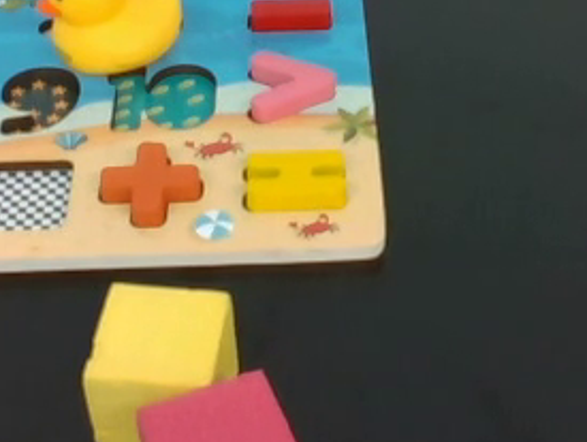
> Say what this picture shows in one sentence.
A beach-themed wooden puzzle board with colourful pieces and a yellow duck lies on a dark surface, with a yellow block and a pinkish-red block in front of it.
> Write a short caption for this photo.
Beach-themed puzzle board and colourful blocks
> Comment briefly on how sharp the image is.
Slightly soft and low-resolution
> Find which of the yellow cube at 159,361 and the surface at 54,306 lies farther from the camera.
the surface at 54,306
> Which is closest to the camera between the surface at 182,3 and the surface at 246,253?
the surface at 246,253
